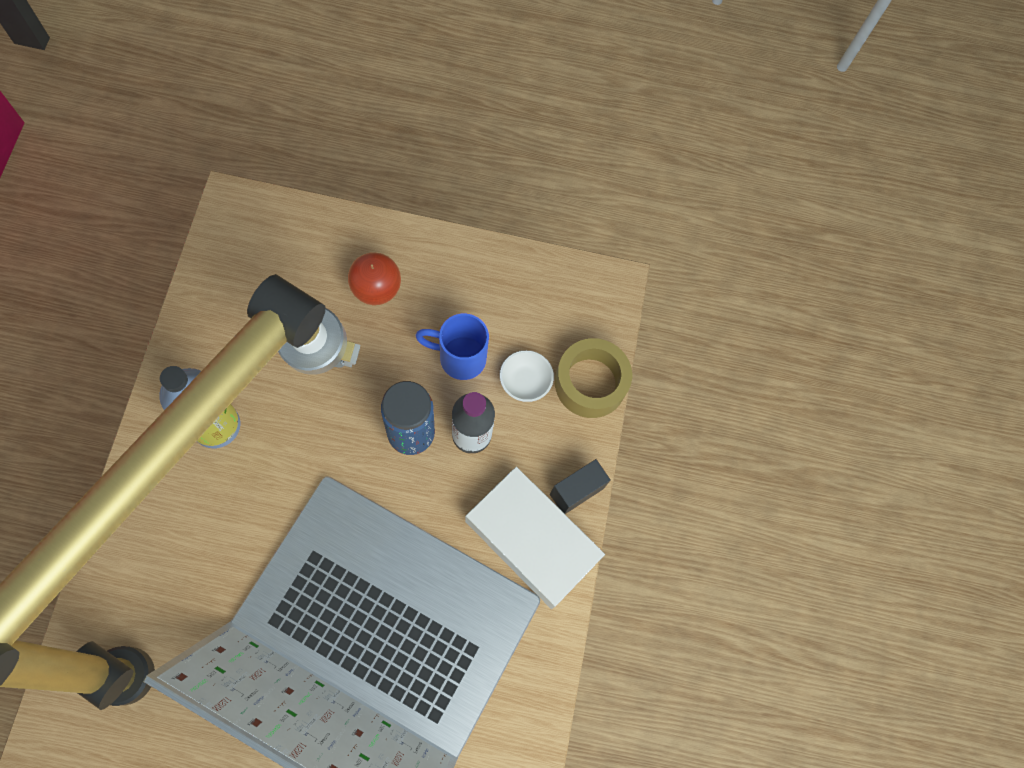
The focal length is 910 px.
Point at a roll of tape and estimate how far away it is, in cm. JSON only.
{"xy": [601, 355], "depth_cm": 134.7}
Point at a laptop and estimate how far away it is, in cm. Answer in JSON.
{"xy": [356, 644], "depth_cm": 121.0}
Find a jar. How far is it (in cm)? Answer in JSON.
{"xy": [408, 417], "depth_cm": 117.4}
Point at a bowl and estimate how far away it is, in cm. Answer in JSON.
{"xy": [526, 376], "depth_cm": 135.3}
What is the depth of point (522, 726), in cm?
120.4
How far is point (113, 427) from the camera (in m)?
1.989
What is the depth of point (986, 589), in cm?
200.1
